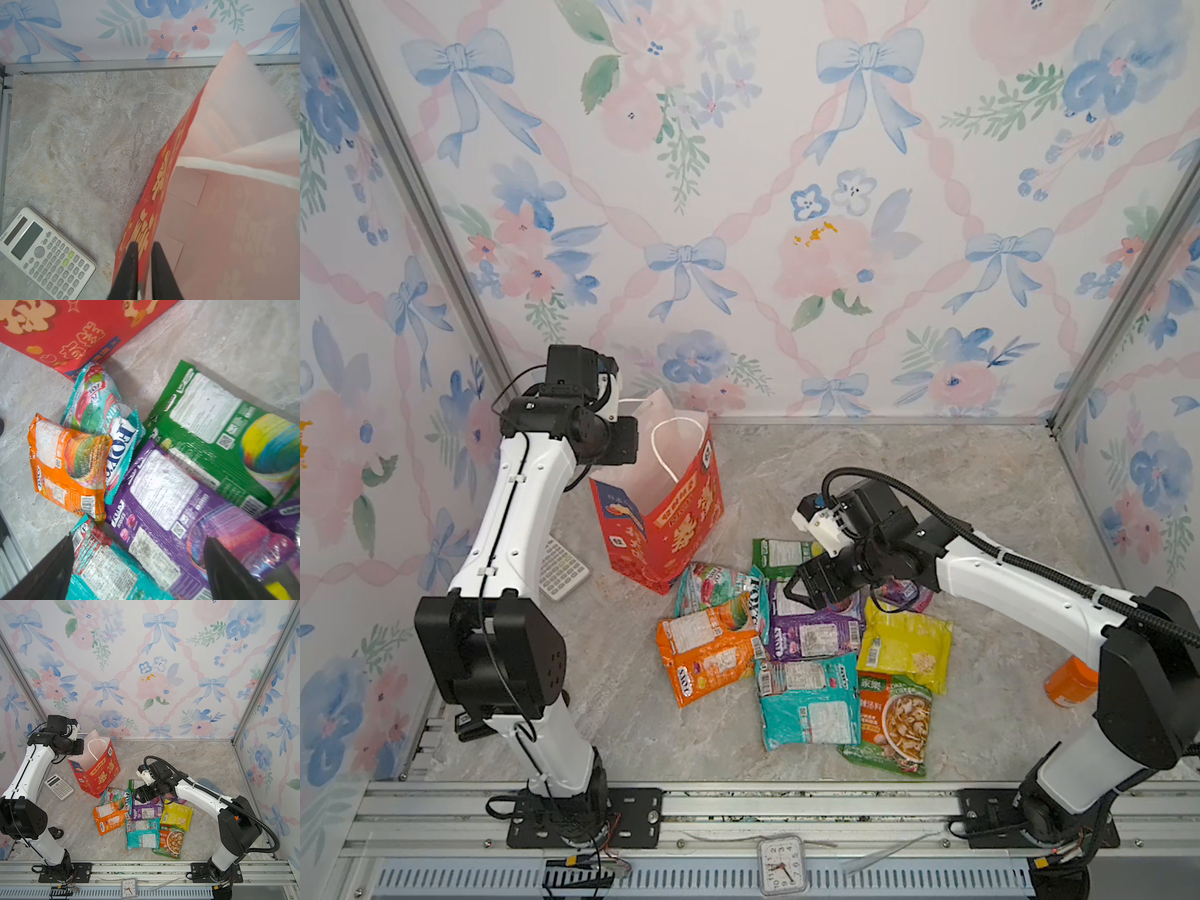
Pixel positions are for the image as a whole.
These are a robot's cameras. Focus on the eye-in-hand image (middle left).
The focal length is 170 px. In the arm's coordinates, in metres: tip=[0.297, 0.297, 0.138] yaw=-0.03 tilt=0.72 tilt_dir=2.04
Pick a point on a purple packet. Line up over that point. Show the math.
Purple packet: at (166, 497)
Going straight down, the gripper lands at: (170, 514)
Offset right in the image ≈ -0.003 m
Offset up in the image ≈ 0.015 m
Image right, in the arm's axes = (cos(yaw), sin(yaw)) = (cos(-0.03), sin(-0.03)) = (1.000, -0.030)
Image up, in the arm's axes = (-sin(yaw), cos(yaw)) = (0.030, 1.000)
Move = offset right × image right + offset up × image up = -0.003 × (1.000, -0.030) + 0.015 × (0.030, 1.000) = (-0.003, 0.015) m
New position = tip + move = (0.297, 0.297) + (-0.003, 0.015) = (0.294, 0.312) m
Length of the move = √((-0.003)² + 0.015²) = 0.015 m
Lined up to begin with (within 0.02 m)? 0.015 < 0.02, so yes
